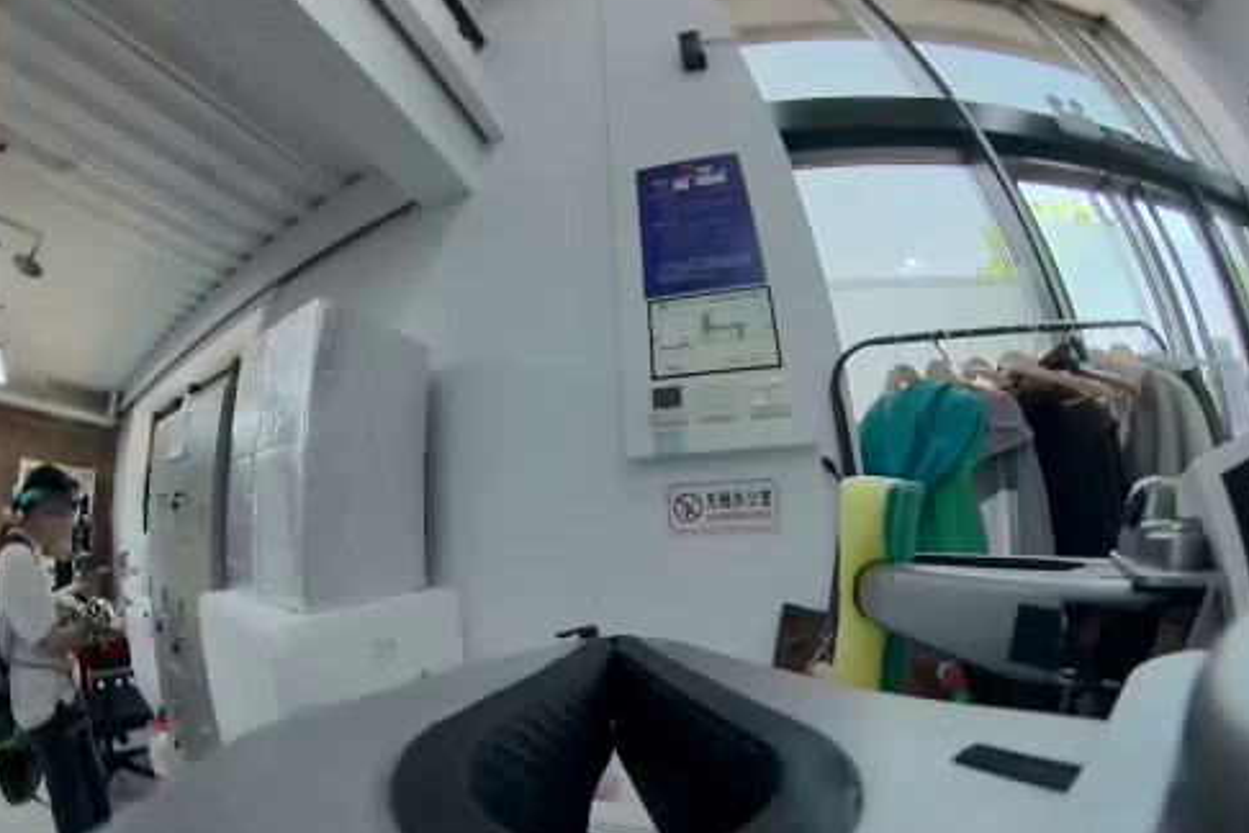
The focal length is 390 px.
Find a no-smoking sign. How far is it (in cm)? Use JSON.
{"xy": [723, 507], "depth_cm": 85.0}
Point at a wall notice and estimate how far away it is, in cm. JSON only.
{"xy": [705, 294], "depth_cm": 89.8}
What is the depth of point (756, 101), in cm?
96.6
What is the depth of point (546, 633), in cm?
91.5
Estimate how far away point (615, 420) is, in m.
0.96
